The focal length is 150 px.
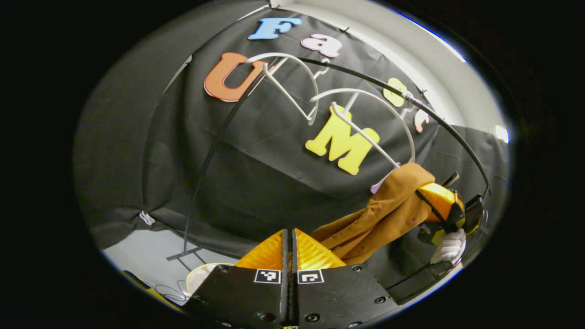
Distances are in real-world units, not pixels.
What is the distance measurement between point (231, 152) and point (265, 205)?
1.137ft

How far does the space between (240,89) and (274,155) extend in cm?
37.0

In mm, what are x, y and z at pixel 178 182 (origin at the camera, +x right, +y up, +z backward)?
(-642, -95, -650)

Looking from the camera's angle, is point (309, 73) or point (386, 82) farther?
point (386, 82)

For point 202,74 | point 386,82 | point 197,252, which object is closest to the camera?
point 202,74

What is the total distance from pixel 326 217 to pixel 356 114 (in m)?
0.664

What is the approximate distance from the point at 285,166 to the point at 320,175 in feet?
0.583

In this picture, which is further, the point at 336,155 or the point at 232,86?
the point at 336,155

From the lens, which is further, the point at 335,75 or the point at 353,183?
the point at 353,183

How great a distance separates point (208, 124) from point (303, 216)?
0.727m

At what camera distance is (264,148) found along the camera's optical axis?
0.629 meters

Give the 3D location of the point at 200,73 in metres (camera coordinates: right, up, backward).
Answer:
(-0.423, 0.504, -0.444)

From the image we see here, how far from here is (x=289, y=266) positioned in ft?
0.251

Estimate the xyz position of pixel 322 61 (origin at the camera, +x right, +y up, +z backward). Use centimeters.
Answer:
(7.7, 29.4, -26.1)

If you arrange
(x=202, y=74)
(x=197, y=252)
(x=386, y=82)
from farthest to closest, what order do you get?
(x=197, y=252), (x=386, y=82), (x=202, y=74)

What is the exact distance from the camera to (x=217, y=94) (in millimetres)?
505

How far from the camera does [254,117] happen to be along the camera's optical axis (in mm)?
577

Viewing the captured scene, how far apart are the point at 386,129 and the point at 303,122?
19.11 inches

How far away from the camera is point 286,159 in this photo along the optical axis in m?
0.656

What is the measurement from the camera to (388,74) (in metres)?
0.549

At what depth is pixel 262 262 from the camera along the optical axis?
77mm

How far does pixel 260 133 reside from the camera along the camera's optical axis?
1.986 ft

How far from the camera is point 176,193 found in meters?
0.672
